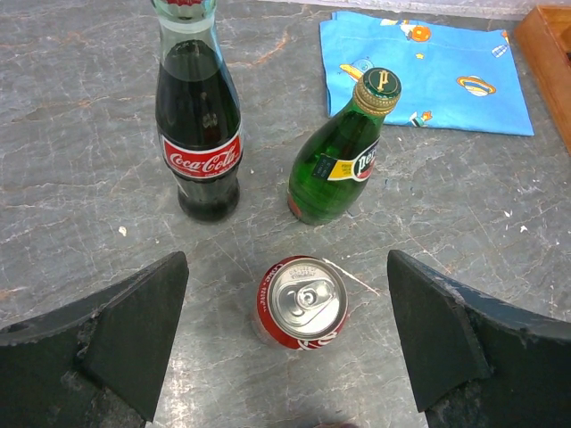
If the jaws kept going straight ahead, would they pass within 3.2 cm of the Coca-Cola bottle near (197, 109)?
=> nope
What is the fingertip distance to the green bottle near (334, 164)? Tell me briefly.
=> Approximately 13.6 cm.
For the red cola can, what's the left/right correction for the gripper? Tell me briefly.
=> 0.8 cm to the right, approximately.
The Coca-Cola bottle near (197, 109) — depth? Tell me briefly.
=> Roughly 19.5 cm from the viewpoint.
